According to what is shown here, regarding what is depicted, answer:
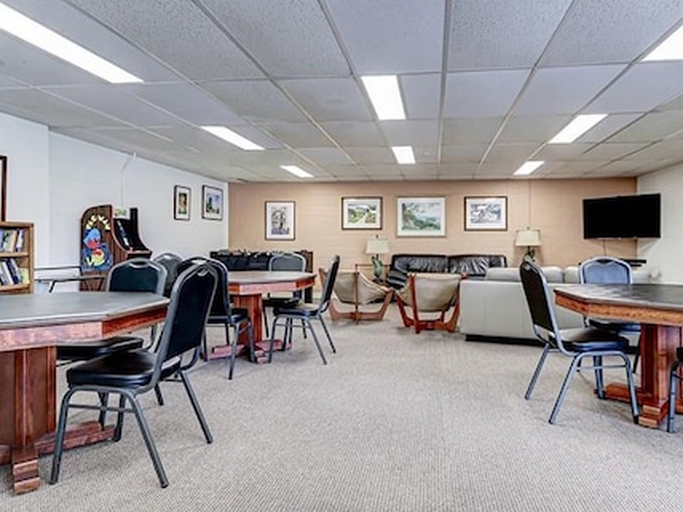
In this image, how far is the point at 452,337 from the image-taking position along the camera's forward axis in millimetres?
5180

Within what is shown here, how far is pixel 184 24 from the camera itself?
2.70 m

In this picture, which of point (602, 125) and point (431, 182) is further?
point (431, 182)

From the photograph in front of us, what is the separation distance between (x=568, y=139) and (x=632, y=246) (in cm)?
414

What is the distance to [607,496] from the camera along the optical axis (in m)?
1.88

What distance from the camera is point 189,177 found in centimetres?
833

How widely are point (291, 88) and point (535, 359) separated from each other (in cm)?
324

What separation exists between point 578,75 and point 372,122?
204 cm

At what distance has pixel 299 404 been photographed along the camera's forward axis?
123 inches

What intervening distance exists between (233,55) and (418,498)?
2.86 metres

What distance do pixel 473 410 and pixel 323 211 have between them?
6.88 m

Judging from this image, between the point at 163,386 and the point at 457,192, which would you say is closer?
the point at 163,386

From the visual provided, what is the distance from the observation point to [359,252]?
30.5ft

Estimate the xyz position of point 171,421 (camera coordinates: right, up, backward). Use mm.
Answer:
(-1006, -995, -2866)

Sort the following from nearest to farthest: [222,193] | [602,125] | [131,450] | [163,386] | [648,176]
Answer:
[131,450], [163,386], [602,125], [648,176], [222,193]

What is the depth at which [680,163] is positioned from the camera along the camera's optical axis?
21.6 ft

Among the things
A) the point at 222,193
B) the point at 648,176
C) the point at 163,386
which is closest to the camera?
the point at 163,386

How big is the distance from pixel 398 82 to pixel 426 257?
5.53 metres

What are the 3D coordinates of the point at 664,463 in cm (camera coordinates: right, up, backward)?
(160, -102, -214)

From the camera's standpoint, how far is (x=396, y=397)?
320 cm

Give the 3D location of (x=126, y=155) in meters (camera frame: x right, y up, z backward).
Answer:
(-3.01, 1.44, -6.69)

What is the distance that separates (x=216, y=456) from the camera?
2.38 metres

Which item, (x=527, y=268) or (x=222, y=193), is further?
(x=222, y=193)
